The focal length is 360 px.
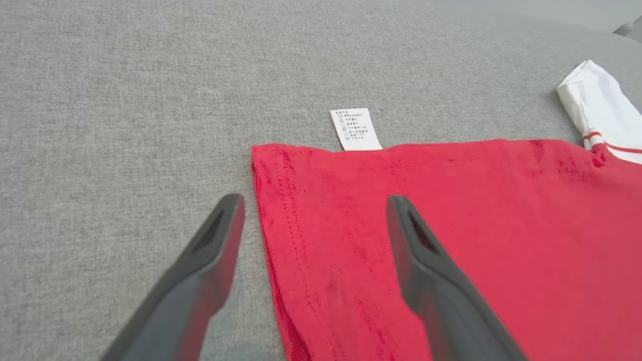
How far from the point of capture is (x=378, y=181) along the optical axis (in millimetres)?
203

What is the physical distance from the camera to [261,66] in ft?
0.718

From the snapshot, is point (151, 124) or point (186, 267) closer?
point (186, 267)

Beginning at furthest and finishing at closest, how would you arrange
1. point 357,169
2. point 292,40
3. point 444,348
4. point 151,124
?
point 292,40, point 357,169, point 151,124, point 444,348

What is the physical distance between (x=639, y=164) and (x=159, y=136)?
0.362m

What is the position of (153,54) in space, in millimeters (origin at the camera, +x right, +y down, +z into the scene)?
(-95, -72, 197)

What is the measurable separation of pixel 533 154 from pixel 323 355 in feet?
0.664

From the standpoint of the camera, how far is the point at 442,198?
8.42 inches

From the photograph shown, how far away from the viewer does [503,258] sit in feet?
0.684

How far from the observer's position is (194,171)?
0.171 metres

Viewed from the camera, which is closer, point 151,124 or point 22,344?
point 22,344

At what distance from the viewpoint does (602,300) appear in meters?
0.220

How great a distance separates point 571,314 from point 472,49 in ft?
0.719

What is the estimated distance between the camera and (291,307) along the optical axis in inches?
6.07

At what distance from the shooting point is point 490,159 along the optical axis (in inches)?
9.43

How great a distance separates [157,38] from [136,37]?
0.011m

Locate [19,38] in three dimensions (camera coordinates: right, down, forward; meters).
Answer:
(-0.158, -0.075, 0.176)

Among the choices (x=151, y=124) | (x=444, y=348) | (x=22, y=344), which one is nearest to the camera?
(x=444, y=348)

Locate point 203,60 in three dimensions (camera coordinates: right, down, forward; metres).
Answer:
(-0.069, -0.071, 0.207)

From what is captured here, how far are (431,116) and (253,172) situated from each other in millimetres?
134

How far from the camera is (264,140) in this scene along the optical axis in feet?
0.632

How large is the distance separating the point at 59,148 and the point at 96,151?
16mm

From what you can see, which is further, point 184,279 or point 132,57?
point 132,57
